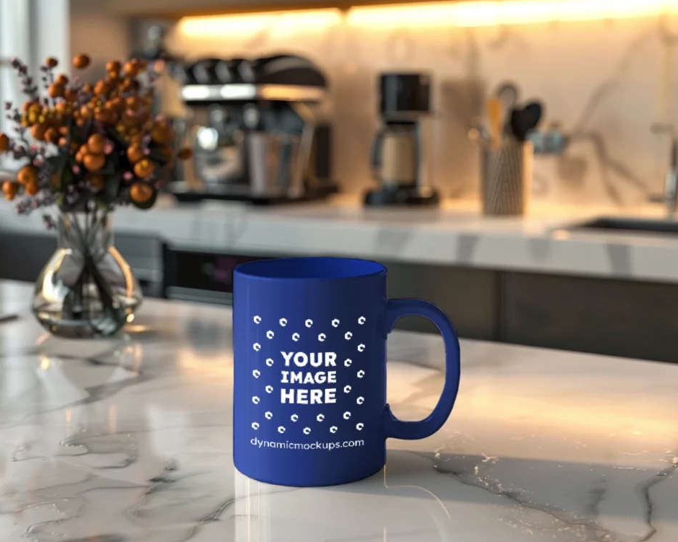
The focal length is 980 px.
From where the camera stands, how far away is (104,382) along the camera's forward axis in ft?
3.03

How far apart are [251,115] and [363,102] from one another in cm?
34

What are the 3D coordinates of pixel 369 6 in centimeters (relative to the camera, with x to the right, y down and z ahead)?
(9, -75, 276)

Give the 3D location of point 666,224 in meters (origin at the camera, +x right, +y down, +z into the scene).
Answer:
(0.77, -0.11, 2.30)

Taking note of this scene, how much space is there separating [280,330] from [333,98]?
7.56 ft

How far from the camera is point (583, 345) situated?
1933 millimetres

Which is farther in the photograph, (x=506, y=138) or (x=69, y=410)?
(x=506, y=138)

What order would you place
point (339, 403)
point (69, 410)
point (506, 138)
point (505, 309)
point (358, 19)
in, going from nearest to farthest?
point (339, 403)
point (69, 410)
point (505, 309)
point (506, 138)
point (358, 19)

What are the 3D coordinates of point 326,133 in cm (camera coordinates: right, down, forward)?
(-4, -39, 282)

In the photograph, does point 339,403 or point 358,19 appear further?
point 358,19

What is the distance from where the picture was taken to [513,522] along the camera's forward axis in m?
0.60

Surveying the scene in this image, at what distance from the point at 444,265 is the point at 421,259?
0.05 meters

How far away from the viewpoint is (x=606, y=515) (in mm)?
611

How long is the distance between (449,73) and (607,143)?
48 centimetres

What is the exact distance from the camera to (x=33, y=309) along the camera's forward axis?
1107 millimetres

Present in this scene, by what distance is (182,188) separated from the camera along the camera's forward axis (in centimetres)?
271

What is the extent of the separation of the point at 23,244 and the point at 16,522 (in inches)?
86.4

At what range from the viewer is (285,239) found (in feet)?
7.42

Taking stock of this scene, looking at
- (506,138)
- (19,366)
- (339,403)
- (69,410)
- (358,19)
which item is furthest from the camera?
(358,19)

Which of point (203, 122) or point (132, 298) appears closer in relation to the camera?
point (132, 298)

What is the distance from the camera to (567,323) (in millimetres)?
1945

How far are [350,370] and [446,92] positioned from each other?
2.15 metres

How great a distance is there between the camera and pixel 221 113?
2706mm
